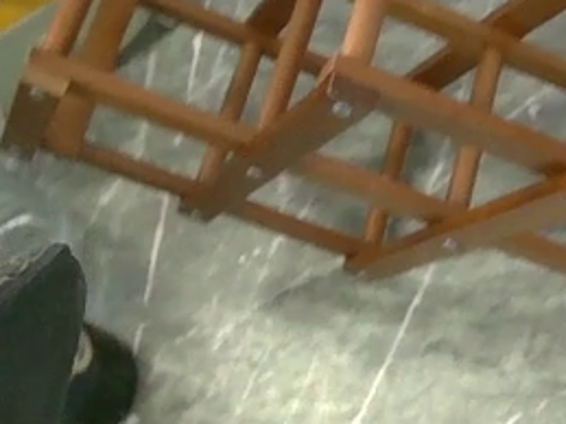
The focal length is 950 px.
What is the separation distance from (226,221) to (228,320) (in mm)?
69

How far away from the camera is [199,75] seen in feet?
2.323

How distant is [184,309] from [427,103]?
0.317m

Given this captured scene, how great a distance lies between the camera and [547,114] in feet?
1.857

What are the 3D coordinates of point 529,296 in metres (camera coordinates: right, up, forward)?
(0.140, -0.047, 0.528)

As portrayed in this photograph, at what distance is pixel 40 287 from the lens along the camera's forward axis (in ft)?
0.444

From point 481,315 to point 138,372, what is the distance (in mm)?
228

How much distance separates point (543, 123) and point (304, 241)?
161mm

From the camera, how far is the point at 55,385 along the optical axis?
0.466ft

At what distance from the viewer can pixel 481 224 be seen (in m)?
0.424

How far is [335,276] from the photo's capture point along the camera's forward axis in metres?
0.589

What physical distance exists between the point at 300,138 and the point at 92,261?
1.087ft

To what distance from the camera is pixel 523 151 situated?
14.47 inches

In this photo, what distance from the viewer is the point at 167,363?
62.0 centimetres

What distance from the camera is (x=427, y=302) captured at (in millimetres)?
555

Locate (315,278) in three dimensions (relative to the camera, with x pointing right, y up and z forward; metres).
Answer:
(0.022, -0.041, 0.595)

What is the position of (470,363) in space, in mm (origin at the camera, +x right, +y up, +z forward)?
(106, -84, 529)

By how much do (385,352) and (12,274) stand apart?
44.1 centimetres
